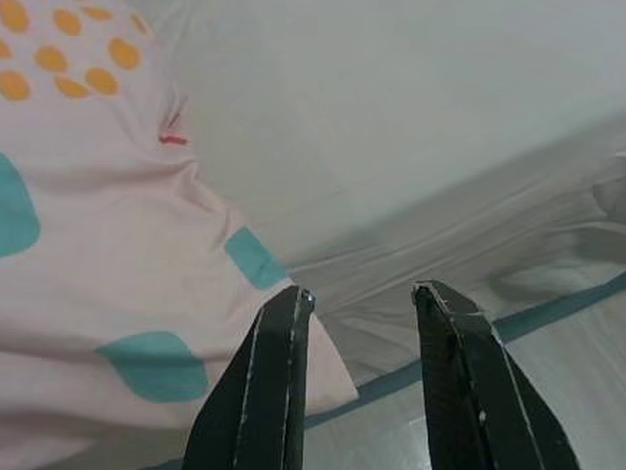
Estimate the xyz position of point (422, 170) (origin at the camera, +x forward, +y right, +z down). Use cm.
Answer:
(34.5, 6.5, -3.9)

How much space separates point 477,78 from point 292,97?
119 mm

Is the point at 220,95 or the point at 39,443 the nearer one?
the point at 39,443

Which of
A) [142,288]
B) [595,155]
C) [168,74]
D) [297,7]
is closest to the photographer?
[142,288]

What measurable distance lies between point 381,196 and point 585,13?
0.200m

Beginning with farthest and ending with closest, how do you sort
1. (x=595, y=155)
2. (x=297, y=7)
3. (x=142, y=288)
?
(x=297, y=7) > (x=595, y=155) > (x=142, y=288)

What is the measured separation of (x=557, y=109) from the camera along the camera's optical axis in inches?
13.80

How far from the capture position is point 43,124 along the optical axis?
251mm

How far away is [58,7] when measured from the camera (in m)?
0.288

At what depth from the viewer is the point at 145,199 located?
0.257 metres

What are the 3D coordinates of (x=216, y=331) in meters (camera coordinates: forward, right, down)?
(0.243, -0.040, 0.040)

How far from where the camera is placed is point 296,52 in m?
0.385

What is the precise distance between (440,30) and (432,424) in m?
0.348

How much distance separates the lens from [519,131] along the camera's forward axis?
34.9 centimetres

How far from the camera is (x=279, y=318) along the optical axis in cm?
9.4

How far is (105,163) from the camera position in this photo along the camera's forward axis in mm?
253

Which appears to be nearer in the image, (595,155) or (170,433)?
(170,433)

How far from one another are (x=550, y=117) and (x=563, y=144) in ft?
0.061

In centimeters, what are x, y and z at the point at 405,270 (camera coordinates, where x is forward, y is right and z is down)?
(36.9, 5.9, 2.2)

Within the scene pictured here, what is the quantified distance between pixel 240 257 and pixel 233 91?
5.88 inches

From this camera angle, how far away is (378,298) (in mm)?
387

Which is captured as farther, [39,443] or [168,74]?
[168,74]
